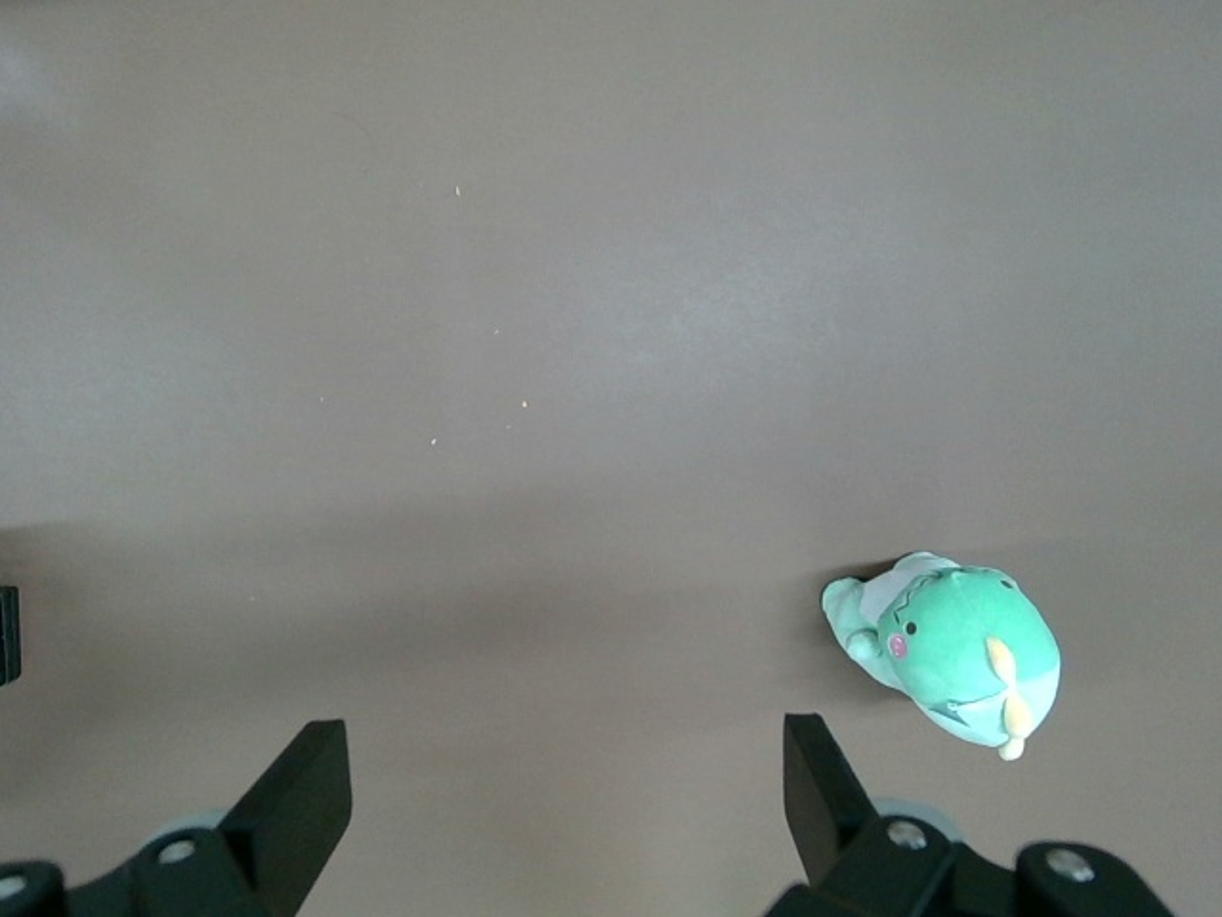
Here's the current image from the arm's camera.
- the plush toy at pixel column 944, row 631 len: 0.152 meters
